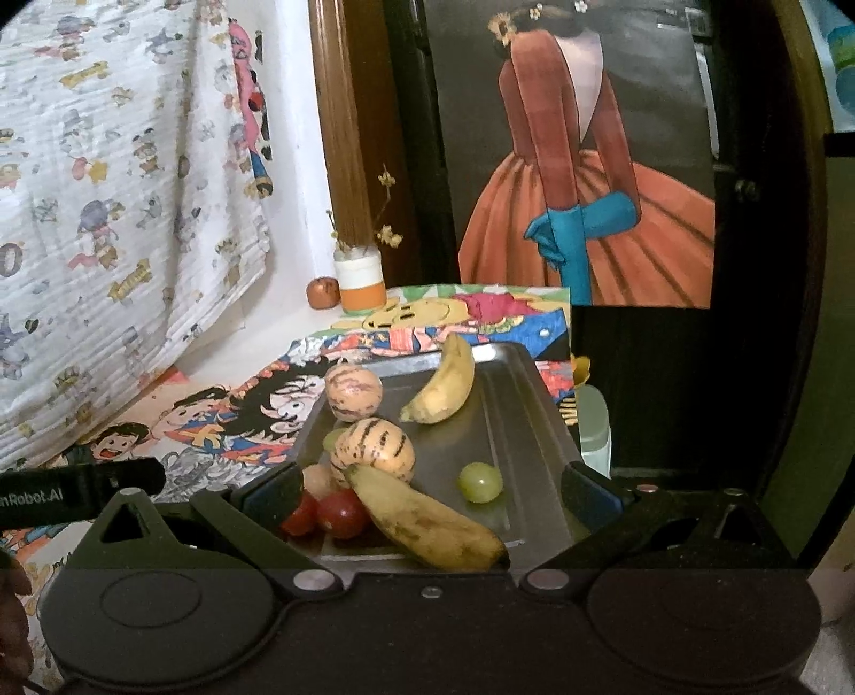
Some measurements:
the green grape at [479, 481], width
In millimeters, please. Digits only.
27

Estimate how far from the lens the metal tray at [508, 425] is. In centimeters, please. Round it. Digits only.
30

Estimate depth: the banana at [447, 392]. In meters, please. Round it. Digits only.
0.32

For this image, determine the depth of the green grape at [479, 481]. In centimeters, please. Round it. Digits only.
23

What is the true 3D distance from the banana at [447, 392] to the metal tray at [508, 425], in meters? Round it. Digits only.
0.06

